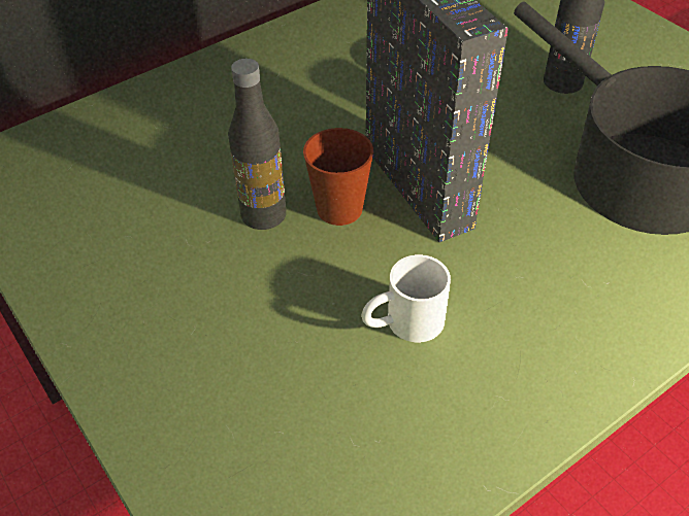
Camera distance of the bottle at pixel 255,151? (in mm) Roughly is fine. 924
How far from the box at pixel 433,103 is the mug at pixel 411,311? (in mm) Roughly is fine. 233
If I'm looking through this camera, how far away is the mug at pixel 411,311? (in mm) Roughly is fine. 865
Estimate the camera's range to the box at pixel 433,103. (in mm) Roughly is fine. 884
